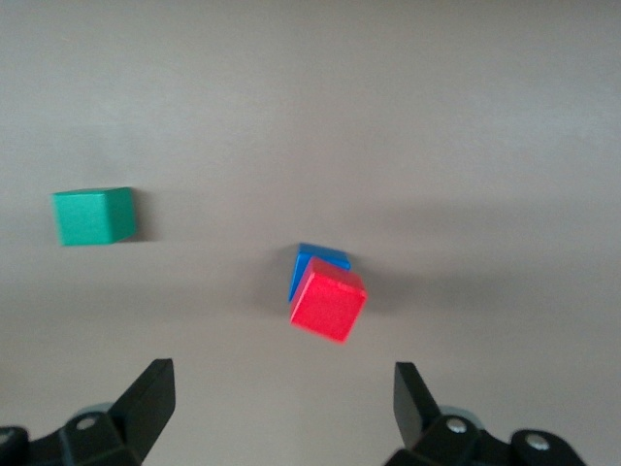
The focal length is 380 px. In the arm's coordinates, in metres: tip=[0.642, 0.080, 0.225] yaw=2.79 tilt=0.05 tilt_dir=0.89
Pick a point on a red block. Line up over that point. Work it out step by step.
Red block: pixel (331, 295)
Spot straight below the gripper: (301, 271)
Offset right in the image ≈ 0.024 m
Offset up in the image ≈ -0.010 m
Image right, in the arm's axes = (cos(yaw), sin(yaw)) = (cos(2.79), sin(2.79)) = (-0.939, 0.344)
Image up, in the arm's axes = (-sin(yaw), cos(yaw)) = (-0.344, -0.939)
Move = offset right · image right + offset up · image up = 0.024 · (-0.939, 0.344) + (-0.010) · (-0.344, -0.939) = (-0.019, 0.018) m
Goal = tip + move = (0.642, 0.080) + (-0.019, 0.018) = (0.623, 0.098) m
Length of the move = √((-0.019)² + 0.018²) = 0.026 m
Lined up before moving (within 0.02 m)? 0.026 ≥ 0.02, so no
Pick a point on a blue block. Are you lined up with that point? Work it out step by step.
Blue block: pixel (337, 257)
Spot straight below the gripper: (301, 271)
Offset right in the image ≈ 0.033 m
Offset up in the image ≈ 0.002 m
Image right, in the arm's axes = (cos(yaw), sin(yaw)) = (cos(2.79), sin(2.79)) = (-0.939, 0.344)
Image up, in the arm's axes = (-sin(yaw), cos(yaw)) = (-0.344, -0.939)
Move = offset right · image right + offset up · image up = 0.033 · (-0.939, 0.344) + 0.002 · (-0.344, -0.939) = (-0.032, 0.009) m
Goal = tip + move = (0.642, 0.080) + (-0.032, 0.009) = (0.610, 0.089) m
Length of the move = √((-0.032)² + 0.009²) = 0.033 m
Lined up (within 0.02 m)? 0.033 ≥ 0.02, so no
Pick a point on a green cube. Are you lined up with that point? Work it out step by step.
Green cube: pixel (91, 216)
Spot straight below the gripper: (301, 271)
Offset right in the image ≈ -0.189 m
Offset up in the image ≈ 0.048 m
Image right, in the arm's axes = (cos(yaw), sin(yaw)) = (cos(2.79), sin(2.79)) = (-0.939, 0.344)
Image up, in the arm's axes = (-sin(yaw), cos(yaw)) = (-0.344, -0.939)
Move = offset right · image right + offset up · image up = -0.189 · (-0.939, 0.344) + 0.048 · (-0.344, -0.939) = (0.161, -0.110) m
Goal = tip + move = (0.642, 0.080) + (0.161, -0.110) = (0.803, -0.030) m
Length of the move = √(0.161² + (-0.110)²) = 0.195 m
Lined up (within 0.02 m)? 0.195 ≥ 0.02, so no
